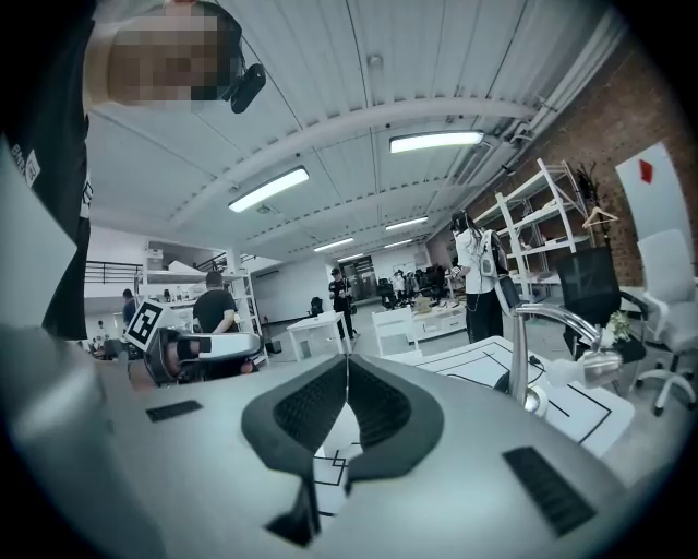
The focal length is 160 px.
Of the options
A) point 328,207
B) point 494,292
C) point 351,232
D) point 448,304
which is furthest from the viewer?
point 351,232

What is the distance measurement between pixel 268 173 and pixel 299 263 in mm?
3185

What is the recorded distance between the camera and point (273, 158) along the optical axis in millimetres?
1494

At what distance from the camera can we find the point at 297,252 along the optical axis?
4682mm

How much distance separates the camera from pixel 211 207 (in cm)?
202.2

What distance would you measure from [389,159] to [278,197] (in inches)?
73.97

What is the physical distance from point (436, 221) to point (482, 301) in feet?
13.94

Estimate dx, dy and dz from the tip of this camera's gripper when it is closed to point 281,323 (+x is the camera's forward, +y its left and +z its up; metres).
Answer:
(4.804, 2.172, -1.491)

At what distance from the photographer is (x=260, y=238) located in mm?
3632

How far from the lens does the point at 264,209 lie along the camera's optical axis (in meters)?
2.11

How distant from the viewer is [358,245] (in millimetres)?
4901

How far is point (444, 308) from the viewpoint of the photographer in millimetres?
2480

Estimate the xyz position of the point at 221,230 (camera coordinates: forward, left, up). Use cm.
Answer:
(280.2, 262.1, 90.8)

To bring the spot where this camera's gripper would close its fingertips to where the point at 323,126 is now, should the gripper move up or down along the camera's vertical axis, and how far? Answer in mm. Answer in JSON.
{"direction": "up", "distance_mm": 1588}

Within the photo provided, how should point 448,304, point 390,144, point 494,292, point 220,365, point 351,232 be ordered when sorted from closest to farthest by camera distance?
1. point 220,365
2. point 494,292
3. point 390,144
4. point 448,304
5. point 351,232

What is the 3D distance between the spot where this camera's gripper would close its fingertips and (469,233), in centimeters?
165.3

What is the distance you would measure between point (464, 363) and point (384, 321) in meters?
0.99

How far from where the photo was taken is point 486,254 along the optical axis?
1.19 metres

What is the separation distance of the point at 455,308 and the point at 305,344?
2.63 metres

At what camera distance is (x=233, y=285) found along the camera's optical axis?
3067mm

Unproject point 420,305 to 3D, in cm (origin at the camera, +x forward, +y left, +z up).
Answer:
(263.3, -118.8, -50.5)

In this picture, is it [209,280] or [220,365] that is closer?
[220,365]

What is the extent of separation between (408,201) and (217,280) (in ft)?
13.28

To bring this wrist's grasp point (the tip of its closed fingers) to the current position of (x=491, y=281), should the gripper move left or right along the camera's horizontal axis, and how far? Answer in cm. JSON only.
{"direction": "right", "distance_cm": 127.5}

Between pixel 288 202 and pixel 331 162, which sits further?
pixel 288 202

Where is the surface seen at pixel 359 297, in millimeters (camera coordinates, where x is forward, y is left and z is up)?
(5059, -284, -689)
